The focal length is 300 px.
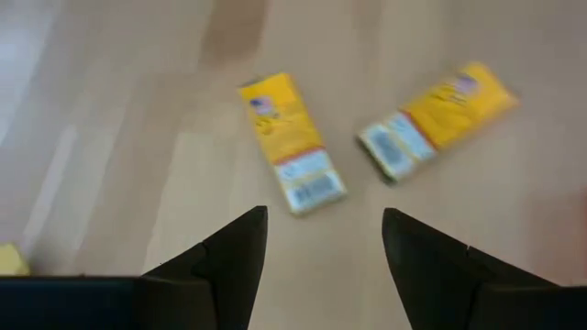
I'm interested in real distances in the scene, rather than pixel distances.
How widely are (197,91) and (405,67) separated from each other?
6.24 inches

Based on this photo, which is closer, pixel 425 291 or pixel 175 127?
pixel 425 291

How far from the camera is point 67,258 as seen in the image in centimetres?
20.0

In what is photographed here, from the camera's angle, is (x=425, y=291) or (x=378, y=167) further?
(x=378, y=167)

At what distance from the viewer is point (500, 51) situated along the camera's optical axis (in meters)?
0.21

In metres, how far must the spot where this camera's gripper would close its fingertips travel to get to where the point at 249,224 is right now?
0.03

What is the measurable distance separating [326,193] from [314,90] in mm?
80

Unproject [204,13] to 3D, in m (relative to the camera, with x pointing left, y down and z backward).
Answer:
(0.078, -0.133, -0.252)

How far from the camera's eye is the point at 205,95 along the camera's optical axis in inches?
8.96

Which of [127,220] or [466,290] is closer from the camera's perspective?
[466,290]

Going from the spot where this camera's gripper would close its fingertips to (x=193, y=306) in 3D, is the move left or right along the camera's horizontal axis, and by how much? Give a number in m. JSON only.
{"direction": "left", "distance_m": 0.027}

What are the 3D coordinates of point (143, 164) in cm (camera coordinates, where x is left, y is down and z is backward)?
(11.1, -0.3, -21.5)

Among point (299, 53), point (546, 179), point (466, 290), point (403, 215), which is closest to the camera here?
point (466, 290)

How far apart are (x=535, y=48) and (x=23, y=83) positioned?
405mm

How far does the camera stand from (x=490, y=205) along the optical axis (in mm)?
185

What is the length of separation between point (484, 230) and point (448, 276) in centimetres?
14.1

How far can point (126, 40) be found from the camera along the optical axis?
25.2 cm

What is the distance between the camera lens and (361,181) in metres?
0.20

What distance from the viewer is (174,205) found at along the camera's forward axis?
8.03 inches

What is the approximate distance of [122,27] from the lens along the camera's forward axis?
0.26m

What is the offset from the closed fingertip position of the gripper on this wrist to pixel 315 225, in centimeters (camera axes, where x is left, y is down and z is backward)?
(-0.3, 1.8, -8.2)

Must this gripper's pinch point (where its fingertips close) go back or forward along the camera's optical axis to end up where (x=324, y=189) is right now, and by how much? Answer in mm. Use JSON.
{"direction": "forward", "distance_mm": 83}

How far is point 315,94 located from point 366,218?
9.6cm

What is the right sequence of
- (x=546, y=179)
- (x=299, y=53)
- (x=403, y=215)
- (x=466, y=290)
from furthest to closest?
1. (x=299, y=53)
2. (x=546, y=179)
3. (x=403, y=215)
4. (x=466, y=290)

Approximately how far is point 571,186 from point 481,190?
54 mm

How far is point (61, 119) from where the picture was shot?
23.4cm

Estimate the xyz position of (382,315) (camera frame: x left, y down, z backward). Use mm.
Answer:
(-50, 86, -173)
